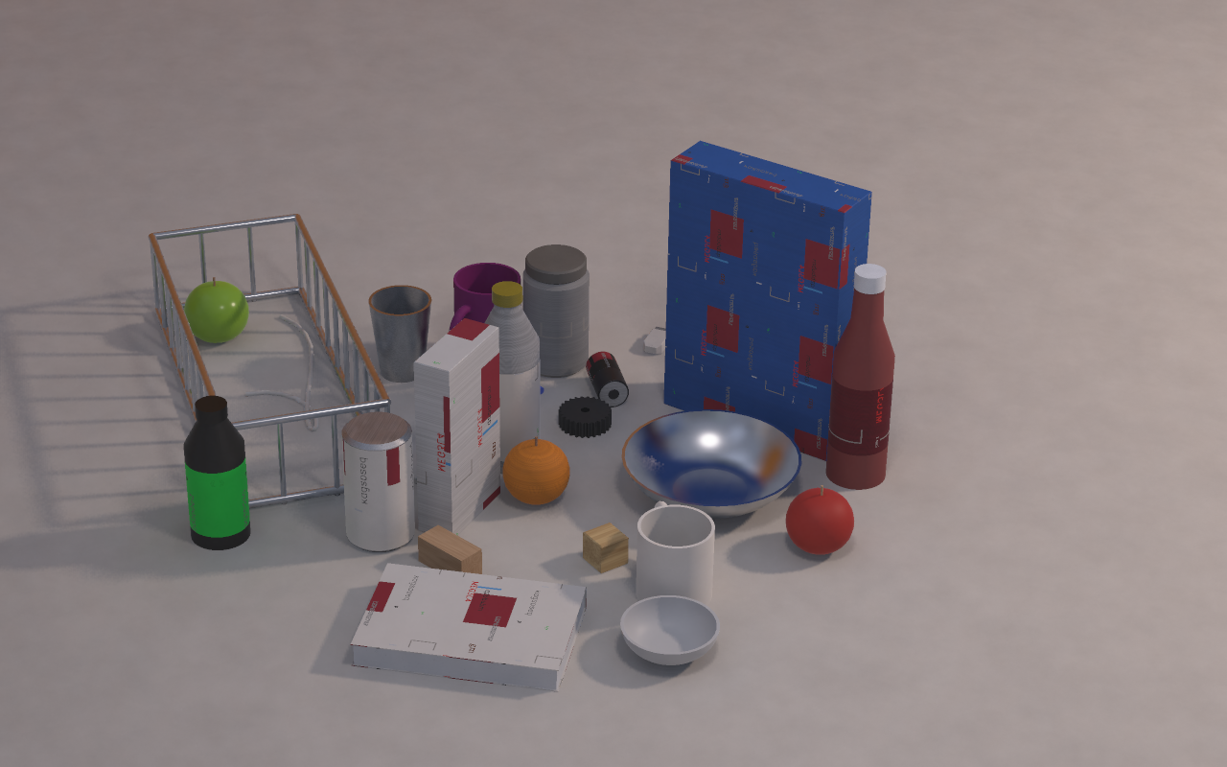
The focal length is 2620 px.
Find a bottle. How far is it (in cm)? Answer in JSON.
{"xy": [216, 478], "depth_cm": 245.7}
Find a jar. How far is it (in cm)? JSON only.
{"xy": [558, 307], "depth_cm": 273.1}
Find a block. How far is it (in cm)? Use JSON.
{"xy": [449, 551], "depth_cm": 245.2}
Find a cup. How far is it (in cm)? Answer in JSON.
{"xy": [400, 329], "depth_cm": 272.6}
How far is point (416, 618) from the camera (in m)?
2.368
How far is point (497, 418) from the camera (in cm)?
253.9
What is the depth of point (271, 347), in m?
2.828
